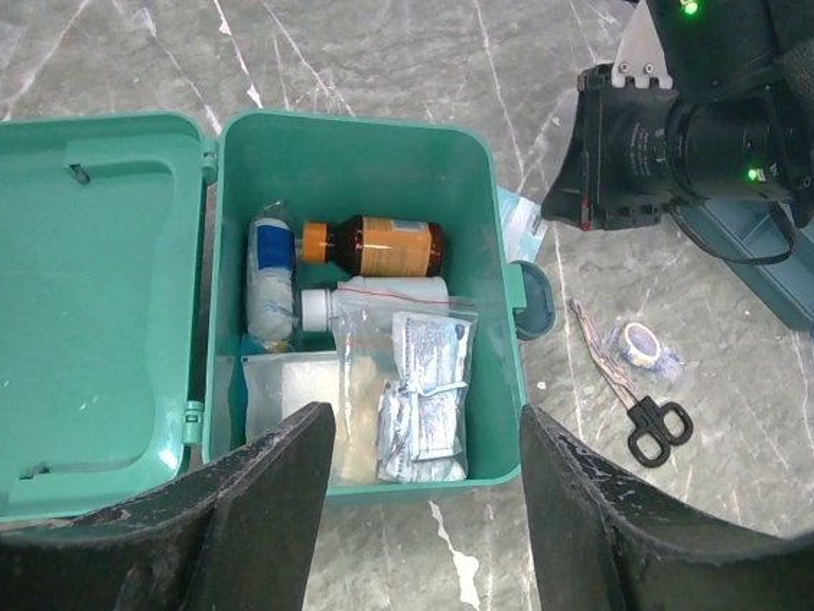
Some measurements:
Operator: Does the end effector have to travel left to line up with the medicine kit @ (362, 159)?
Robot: Yes
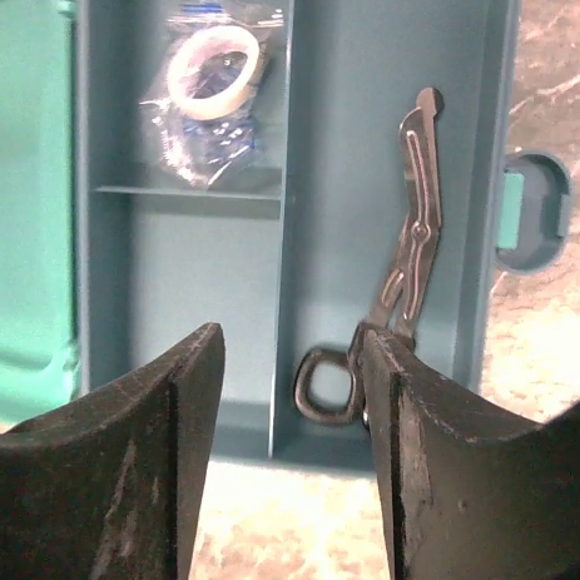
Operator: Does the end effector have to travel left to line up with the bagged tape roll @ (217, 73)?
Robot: Yes
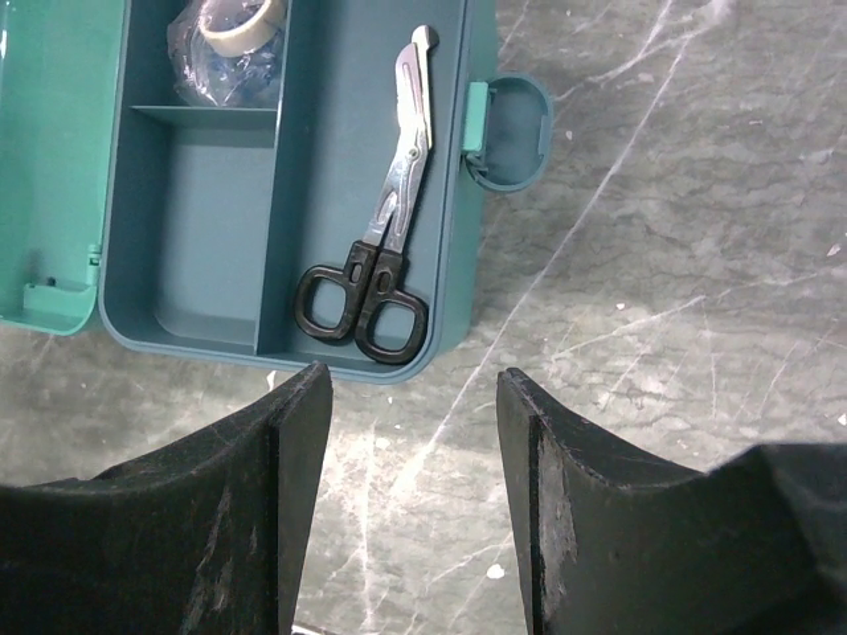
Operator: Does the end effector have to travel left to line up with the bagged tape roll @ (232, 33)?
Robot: Yes
